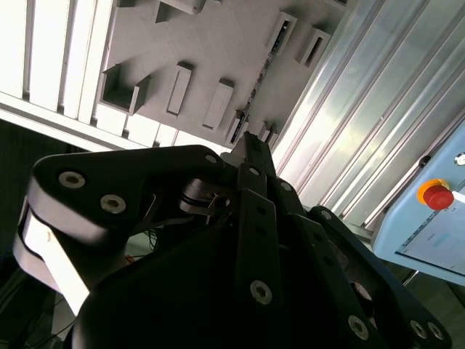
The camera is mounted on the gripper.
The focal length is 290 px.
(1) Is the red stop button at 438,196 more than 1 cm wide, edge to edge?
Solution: Yes.
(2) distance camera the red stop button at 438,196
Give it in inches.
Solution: 13 in.
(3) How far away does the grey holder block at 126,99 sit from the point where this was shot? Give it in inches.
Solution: 12 in.
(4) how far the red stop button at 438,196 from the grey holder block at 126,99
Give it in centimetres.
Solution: 37 cm.
